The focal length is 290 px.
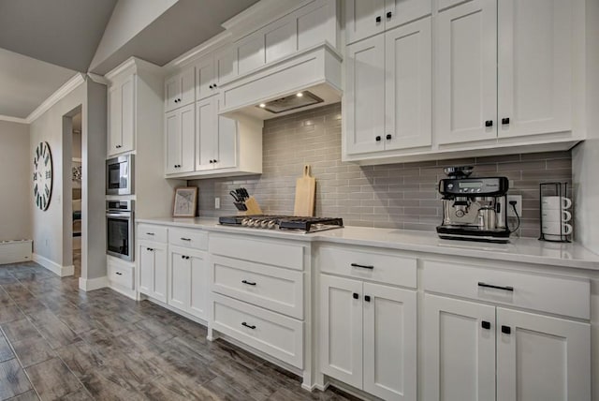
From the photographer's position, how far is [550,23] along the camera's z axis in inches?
54.5

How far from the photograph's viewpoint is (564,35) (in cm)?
135

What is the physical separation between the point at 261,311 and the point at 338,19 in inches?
83.5

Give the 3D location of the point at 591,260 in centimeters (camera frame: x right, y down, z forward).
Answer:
(109, 23, 108)

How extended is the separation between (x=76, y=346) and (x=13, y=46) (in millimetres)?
3270

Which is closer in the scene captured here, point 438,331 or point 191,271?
point 438,331

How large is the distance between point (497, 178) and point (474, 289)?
1.86 feet

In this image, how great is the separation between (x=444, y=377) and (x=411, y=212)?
1.04 m

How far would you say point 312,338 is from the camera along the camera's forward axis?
71.8 inches

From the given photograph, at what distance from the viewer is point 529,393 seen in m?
1.21

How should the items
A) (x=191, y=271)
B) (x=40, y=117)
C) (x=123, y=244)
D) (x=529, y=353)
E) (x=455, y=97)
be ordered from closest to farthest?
(x=529, y=353) → (x=455, y=97) → (x=191, y=271) → (x=123, y=244) → (x=40, y=117)

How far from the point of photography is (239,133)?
2812mm

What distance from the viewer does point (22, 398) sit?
174 centimetres

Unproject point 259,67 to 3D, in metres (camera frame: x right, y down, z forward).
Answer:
(-0.31, -1.04, 2.27)

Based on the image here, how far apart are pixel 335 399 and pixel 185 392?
0.91 meters

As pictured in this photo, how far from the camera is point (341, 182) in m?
2.43

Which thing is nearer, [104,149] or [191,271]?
[191,271]

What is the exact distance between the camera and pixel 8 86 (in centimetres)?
423

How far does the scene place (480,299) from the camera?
1306 millimetres

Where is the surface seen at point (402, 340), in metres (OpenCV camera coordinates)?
(0.54, 0.73, 1.51)

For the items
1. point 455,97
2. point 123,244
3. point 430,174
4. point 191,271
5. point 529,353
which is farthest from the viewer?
point 123,244

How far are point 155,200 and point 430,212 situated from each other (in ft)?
10.0

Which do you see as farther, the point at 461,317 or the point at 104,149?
the point at 104,149
